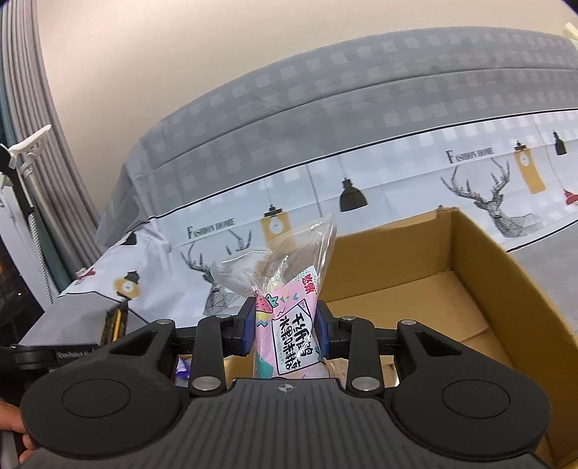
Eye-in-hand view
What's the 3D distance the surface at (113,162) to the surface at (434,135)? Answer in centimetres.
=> Straight line: 102.3 cm.
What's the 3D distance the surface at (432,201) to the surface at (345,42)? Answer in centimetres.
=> Straight line: 40.4 cm.
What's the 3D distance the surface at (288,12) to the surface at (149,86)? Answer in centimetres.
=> Straight line: 48.8 cm.
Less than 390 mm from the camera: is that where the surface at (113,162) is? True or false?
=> False
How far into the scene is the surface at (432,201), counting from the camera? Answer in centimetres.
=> That's 49.1 cm.
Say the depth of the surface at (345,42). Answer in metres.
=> The depth is 0.479 m.
